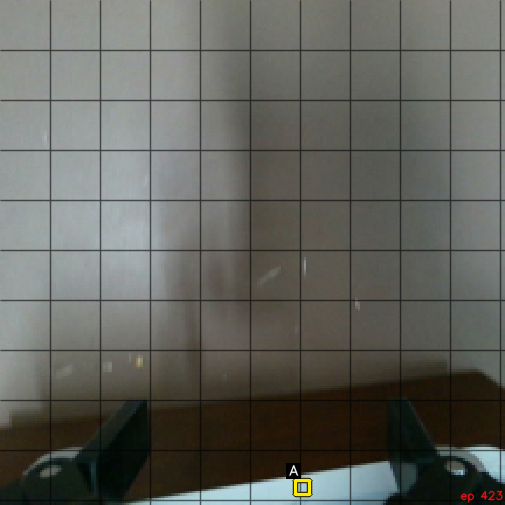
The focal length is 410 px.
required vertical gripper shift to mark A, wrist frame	Down by 39 mm
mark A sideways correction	Right by 14 mm
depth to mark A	176 mm
